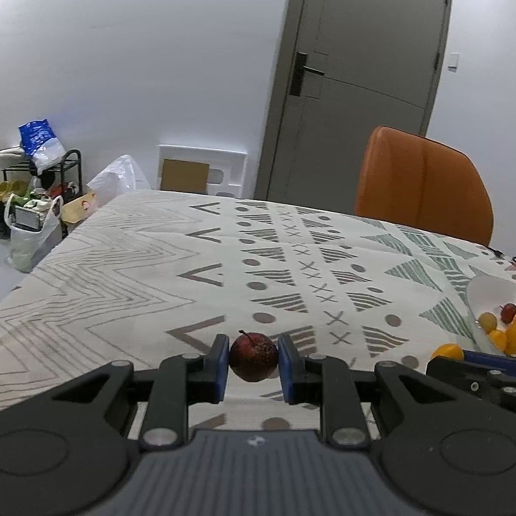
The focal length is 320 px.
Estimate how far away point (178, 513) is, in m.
0.039
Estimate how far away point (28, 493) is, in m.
0.035
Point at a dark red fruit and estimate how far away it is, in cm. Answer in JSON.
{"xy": [252, 352], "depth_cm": 13.0}
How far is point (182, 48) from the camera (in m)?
1.292
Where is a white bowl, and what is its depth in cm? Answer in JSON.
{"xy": [488, 292], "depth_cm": 31.6}
